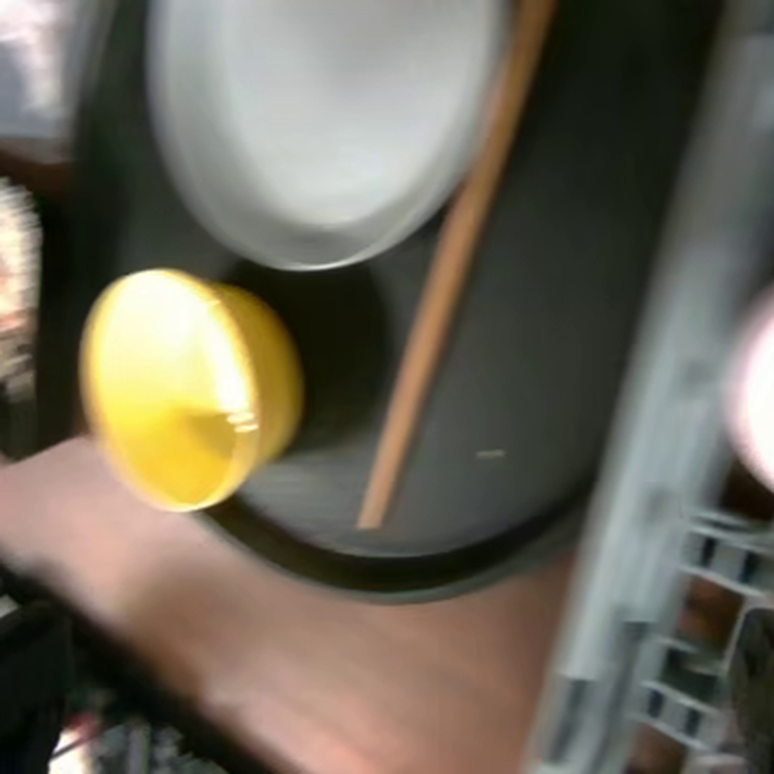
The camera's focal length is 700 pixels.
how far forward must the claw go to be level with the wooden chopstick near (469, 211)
Close to 21.7 cm.
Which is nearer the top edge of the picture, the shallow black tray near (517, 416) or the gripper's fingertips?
The shallow black tray near (517, 416) is closer to the top edge than the gripper's fingertips.
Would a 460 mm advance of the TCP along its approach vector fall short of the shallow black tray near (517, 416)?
No.
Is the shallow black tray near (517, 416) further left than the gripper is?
No.
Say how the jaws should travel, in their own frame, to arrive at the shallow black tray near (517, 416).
The gripper should go 4.9 cm right, 6.2 cm down and 19.0 cm forward.
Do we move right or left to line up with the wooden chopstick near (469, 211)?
For the wooden chopstick near (469, 211), it's right.
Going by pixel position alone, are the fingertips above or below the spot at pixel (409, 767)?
In the image, the fingertips are above the spot at pixel (409, 767).
